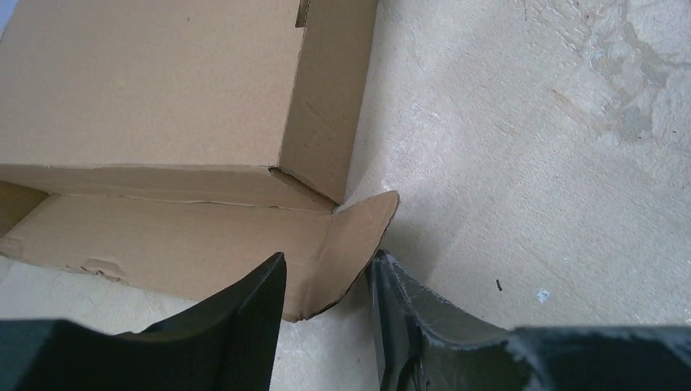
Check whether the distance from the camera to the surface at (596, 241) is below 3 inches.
no
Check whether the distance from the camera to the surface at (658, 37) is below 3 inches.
no
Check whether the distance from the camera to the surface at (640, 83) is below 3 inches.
no
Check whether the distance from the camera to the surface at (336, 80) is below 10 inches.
yes
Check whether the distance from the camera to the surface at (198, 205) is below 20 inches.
yes
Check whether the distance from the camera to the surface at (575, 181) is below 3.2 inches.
no
